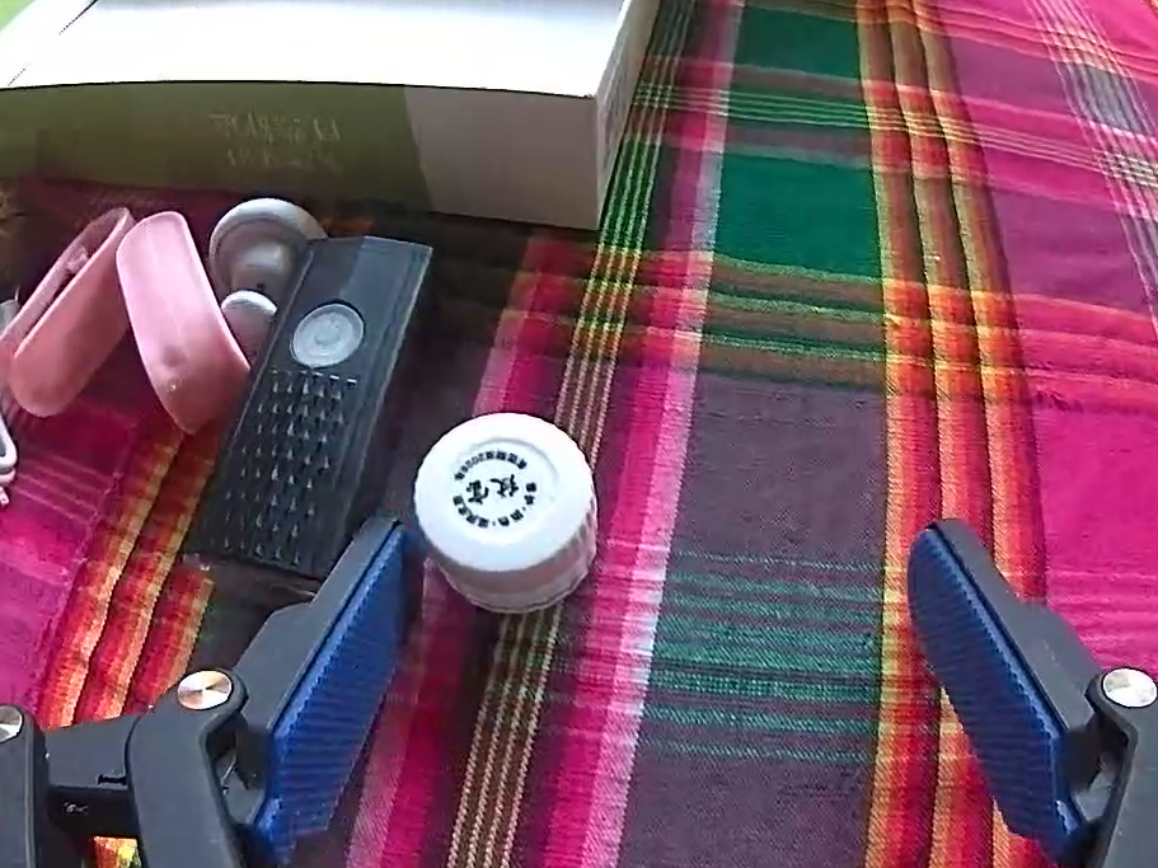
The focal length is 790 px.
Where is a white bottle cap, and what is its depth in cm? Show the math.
Position in the image: (505, 492)
Edge pixels: (505, 413), (505, 611)
Size in the image = 611 − 413 = 198 px
Actual size ≈ 3.0 cm
Depth = focal length × actual size / size in the image = 790 × 3.0 / 198 = 12.0 cm
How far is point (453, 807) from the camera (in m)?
0.10
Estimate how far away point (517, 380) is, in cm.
14.4
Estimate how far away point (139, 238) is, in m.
0.13
